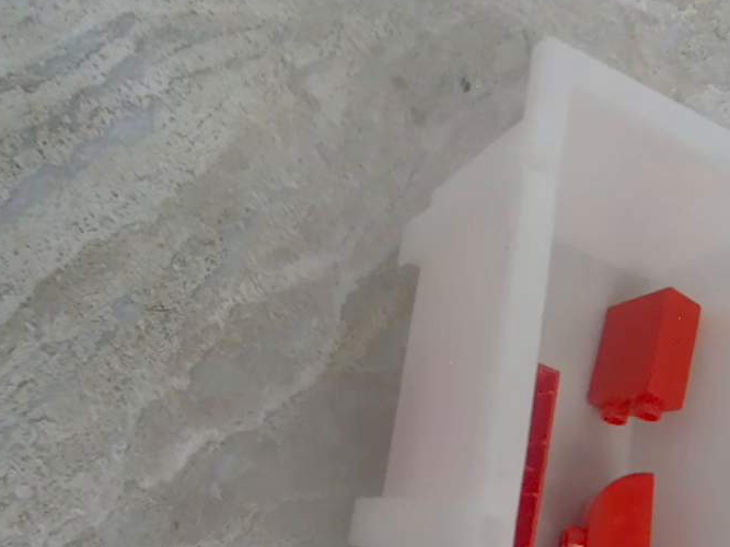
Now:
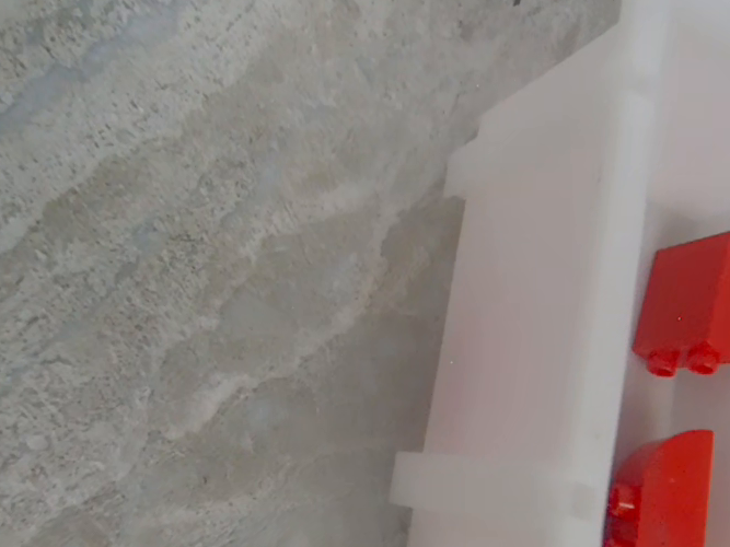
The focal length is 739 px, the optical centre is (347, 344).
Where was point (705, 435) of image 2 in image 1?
[646, 478]
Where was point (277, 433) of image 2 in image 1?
[243, 482]
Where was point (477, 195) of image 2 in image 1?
[427, 262]
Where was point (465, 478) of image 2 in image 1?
[404, 518]
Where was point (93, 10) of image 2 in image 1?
[80, 116]
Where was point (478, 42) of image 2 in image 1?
[431, 125]
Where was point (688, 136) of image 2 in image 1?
[619, 202]
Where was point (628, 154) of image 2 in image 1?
[532, 224]
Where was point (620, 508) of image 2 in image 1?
out of view
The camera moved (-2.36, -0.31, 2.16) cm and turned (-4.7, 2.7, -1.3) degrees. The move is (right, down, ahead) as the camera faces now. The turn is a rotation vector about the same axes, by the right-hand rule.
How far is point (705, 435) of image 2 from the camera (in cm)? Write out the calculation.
Match in image 1: (646, 478)
Lens distortion: small, but non-square pixels can throw off triangulation
Depth by eye ≈ 22.0 cm
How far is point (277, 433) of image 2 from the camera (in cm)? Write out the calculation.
Match in image 1: (243, 482)
Lens distortion: small, but non-square pixels can throw off triangulation
Depth by eye ≈ 20.6 cm
